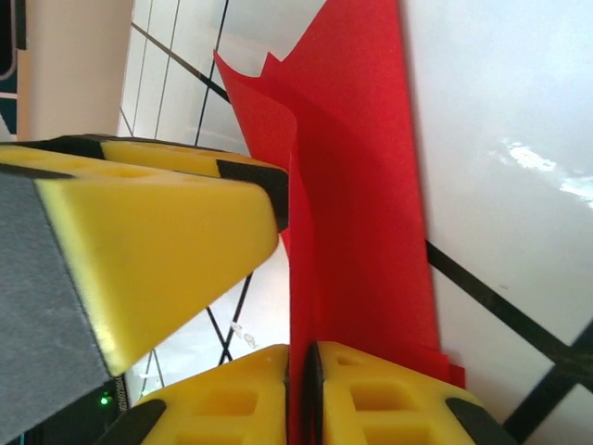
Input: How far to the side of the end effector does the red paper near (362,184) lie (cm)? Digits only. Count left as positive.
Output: -1.6
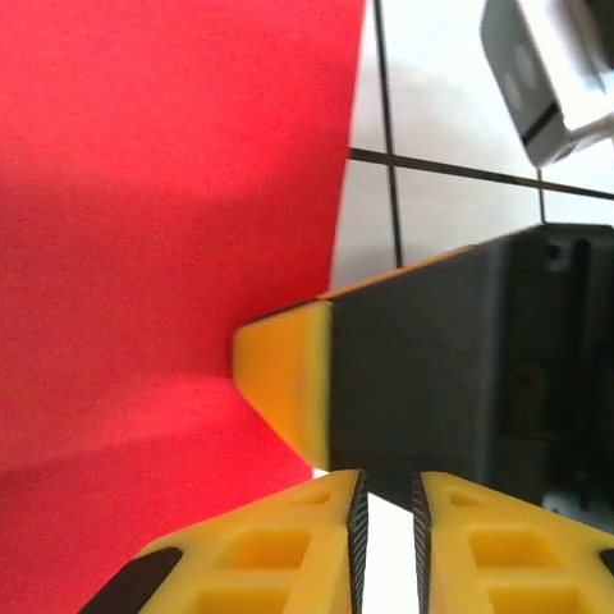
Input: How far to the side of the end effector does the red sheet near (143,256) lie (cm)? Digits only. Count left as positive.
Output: 5.7
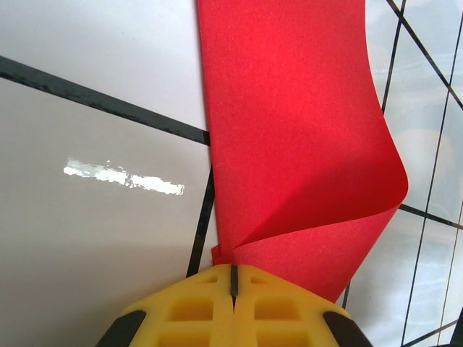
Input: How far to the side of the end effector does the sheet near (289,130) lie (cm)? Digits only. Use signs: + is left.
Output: -2.0
